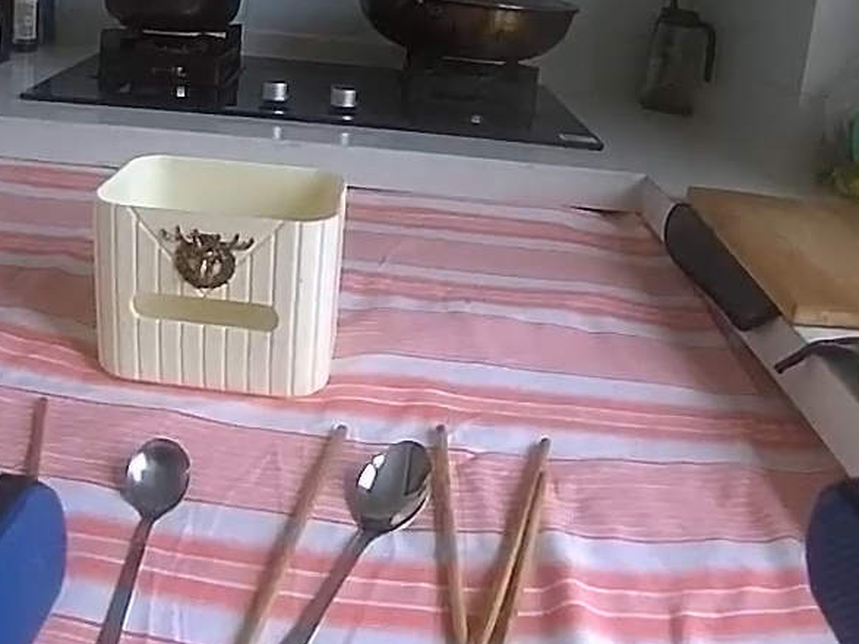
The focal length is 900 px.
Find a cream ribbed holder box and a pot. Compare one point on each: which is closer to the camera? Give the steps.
Cream ribbed holder box: at (215, 261), depth ~ 55.5 cm
Pot: at (444, 16), depth ~ 116.5 cm
Depths: 55.5 < 116.5
Closer: cream ribbed holder box
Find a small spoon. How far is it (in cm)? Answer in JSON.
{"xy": [158, 466], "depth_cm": 46.7}
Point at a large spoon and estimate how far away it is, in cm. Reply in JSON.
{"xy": [387, 492], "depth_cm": 48.3}
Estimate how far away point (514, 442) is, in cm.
56.7
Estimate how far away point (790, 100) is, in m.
1.15
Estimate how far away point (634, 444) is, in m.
0.58
